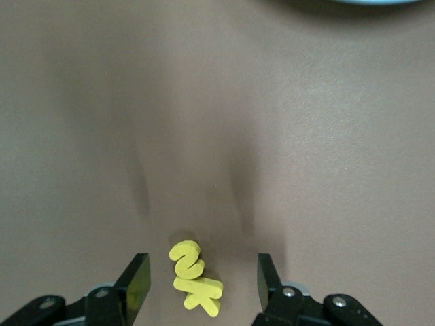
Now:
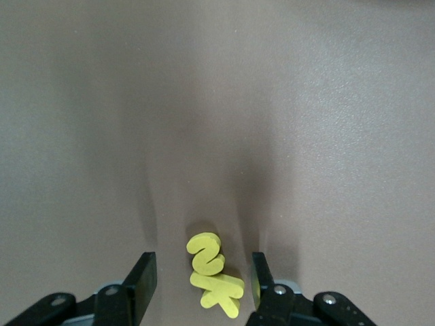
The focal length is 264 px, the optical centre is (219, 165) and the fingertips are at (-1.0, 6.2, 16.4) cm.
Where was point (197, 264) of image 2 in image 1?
[179, 270]
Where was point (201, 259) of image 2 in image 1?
[182, 264]
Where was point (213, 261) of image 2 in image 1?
[194, 266]
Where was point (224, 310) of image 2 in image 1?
[205, 310]
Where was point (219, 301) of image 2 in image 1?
[201, 302]
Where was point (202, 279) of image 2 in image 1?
[185, 283]
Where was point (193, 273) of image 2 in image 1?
[176, 278]
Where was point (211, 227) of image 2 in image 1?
[191, 235]
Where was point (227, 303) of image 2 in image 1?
[208, 304]
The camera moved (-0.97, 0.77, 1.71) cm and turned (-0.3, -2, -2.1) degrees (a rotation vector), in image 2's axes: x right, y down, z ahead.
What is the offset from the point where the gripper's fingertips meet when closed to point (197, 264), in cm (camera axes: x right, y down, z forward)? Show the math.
Match in image 1: (179, 270)
Lens distortion: small
Without the rotation = (179, 270) rotated by (0.3, 2, 2.1) degrees = (185, 267)
Parallax in x = 185 − 197 = -12 px
Pixels from centre = 185 − 219 = -34 px
Depth = (focal length × move right − pixels from centre × move ahead) / parallax = (264 × (-0.97) − (-34) × 1.71) / (-12) = (-256.08 − (-58.14)) / (-12) = -197.94 / (-12) = 16.5 cm
Right of the camera = (x − centre x) × depth / focal length = (197 − 219) × 16.5 / 264 = -1.4 cm
Down from the camera = (y − centre y) × depth / focal length = (264 − 165) × 16.5 / 264 = 6.2 cm
From the fingertips = (right, down, depth) − fingertips = (-1.4, 6.2, 16.5) − (-1.0, 6.2, 16.4) = (-0.4, 0.0, 0.1) cm
If I closed now, would that point be between the fingertips? yes
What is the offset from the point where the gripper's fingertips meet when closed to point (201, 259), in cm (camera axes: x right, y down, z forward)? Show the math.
Match in image 1: (182, 264)
Lens distortion: small
Without the rotation = (182, 264) rotated by (0.3, 2, 2.1) degrees = (188, 261)
Parallax in x = 188 − 201 = -13 px
Pixels from centre = 188 − 219 = -31 px
Depth = (focal length × move right − pixels from centre × move ahead) / parallax = (264 × (-0.97) − (-31) × 1.71) / (-13) = (-256.08 − (-53.01)) / (-13) = -203.07 / (-13) = 15.6 cm
Right of the camera = (x − centre x) × depth / focal length = (201 − 219) × 15.6 / 264 = -1.1 cm
Down from the camera = (y − centre y) × depth / focal length = (259 − 165) × 15.6 / 264 = 5.6 cm
From the fingertips = (right, down, depth) − fingertips = (-1.1, 5.6, 15.6) − (-1.0, 6.2, 16.4) = (-0.1, -0.6, -0.8) cm
If I closed now, would that point be between the fingertips? yes
